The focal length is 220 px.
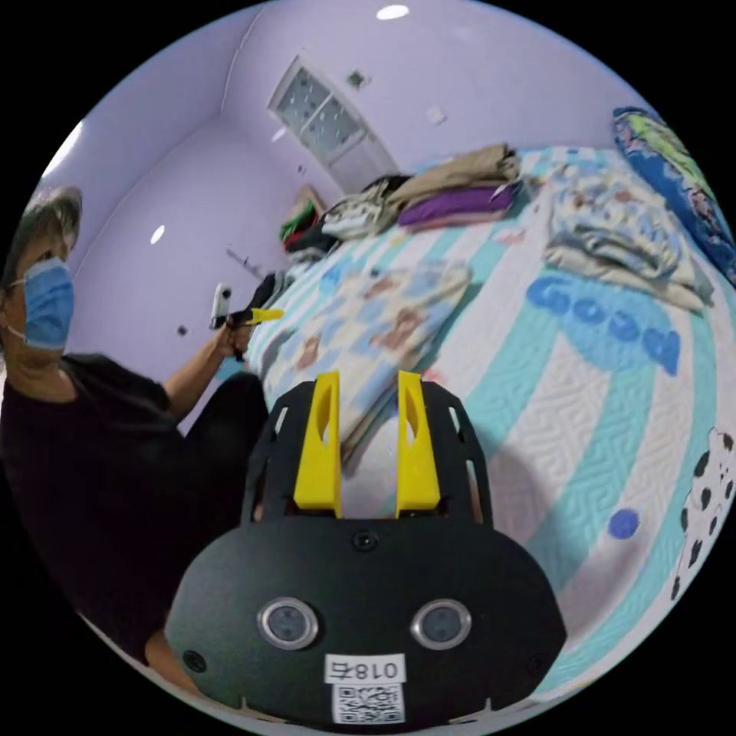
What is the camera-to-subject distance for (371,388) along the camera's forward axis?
28.7cm

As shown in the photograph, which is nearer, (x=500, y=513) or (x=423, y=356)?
(x=500, y=513)

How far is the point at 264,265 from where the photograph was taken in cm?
226.2

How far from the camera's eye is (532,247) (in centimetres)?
27.3

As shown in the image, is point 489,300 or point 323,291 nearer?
point 489,300

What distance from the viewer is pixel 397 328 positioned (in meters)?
0.314

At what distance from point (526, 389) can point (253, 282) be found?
2.844 metres

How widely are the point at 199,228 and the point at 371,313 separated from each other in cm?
284.1

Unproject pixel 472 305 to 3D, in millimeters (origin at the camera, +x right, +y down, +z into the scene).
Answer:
(153, -103, 292)

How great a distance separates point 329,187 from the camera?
1.777 meters

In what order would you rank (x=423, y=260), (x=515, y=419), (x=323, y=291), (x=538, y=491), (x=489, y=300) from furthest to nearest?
(x=323, y=291) > (x=423, y=260) > (x=489, y=300) > (x=515, y=419) > (x=538, y=491)

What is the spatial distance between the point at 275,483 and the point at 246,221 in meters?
3.003

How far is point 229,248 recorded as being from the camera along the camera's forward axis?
197.0 cm

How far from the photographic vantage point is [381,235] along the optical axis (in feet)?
2.140

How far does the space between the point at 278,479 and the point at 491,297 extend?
0.335 metres

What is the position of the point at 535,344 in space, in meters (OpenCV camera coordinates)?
(0.194, -0.035, 0.208)

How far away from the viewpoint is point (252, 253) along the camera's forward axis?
213.4 centimetres

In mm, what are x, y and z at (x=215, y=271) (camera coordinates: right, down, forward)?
(-1809, -1218, 1988)

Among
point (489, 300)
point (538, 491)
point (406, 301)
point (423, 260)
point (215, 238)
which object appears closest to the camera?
point (538, 491)

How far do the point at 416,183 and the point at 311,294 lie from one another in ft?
1.550

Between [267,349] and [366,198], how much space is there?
601 millimetres

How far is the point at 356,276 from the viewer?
0.494 metres

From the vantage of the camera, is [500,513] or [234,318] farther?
[234,318]
